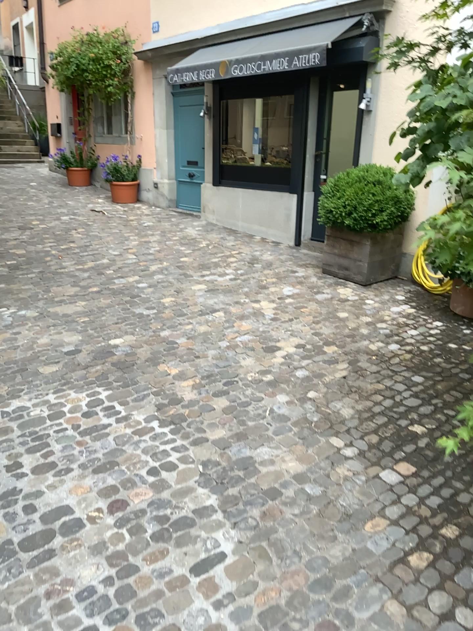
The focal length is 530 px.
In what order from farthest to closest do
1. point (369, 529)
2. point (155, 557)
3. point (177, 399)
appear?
point (177, 399)
point (369, 529)
point (155, 557)

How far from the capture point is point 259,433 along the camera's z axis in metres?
2.81

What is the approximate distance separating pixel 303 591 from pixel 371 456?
36.2 inches

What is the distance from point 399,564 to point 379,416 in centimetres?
108

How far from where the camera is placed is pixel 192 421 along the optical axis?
2.89 m

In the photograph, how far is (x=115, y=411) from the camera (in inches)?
116

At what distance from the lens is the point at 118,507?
87.7 inches

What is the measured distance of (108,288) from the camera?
16.1ft

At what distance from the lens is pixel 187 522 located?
7.08 feet

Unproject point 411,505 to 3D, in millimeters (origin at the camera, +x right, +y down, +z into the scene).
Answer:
(772, 863, 2309)

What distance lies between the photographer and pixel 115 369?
3.42m

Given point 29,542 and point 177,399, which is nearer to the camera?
point 29,542

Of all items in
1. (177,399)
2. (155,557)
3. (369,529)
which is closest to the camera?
(155,557)

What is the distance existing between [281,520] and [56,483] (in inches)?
39.8

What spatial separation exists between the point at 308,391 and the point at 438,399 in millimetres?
786

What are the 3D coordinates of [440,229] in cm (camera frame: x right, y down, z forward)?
(43, -17, 111)

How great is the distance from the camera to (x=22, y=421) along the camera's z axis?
2824 millimetres

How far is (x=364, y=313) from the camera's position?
4.59m

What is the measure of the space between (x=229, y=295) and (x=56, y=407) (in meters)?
2.22

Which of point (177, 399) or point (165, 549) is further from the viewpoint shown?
point (177, 399)

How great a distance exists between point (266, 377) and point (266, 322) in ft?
3.05

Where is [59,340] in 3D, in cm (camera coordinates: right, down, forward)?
(-128, 23, 382)
